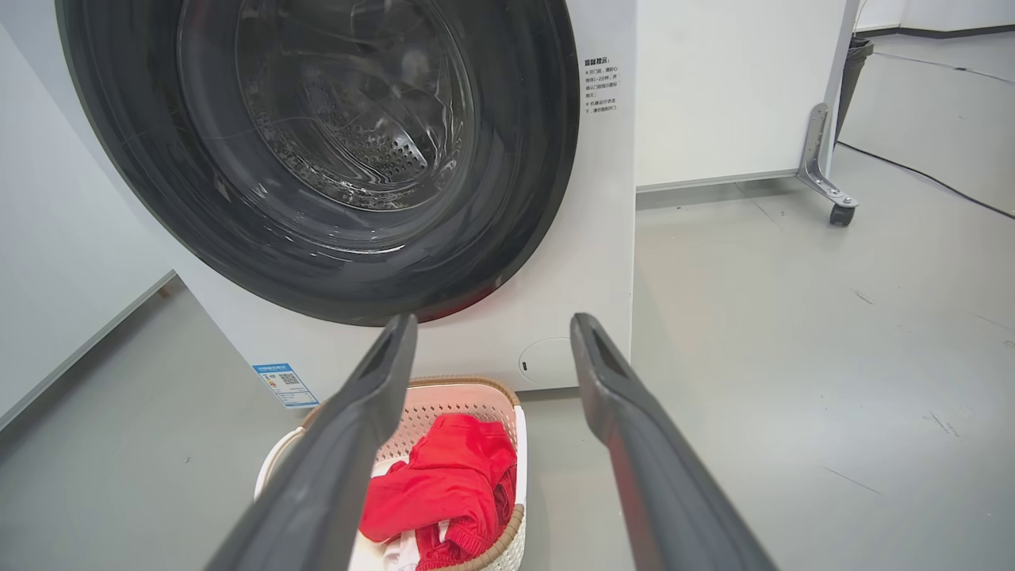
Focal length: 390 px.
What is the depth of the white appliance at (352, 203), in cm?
47.4
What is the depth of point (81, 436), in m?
0.838
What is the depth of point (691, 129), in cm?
98.7
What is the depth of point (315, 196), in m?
0.489
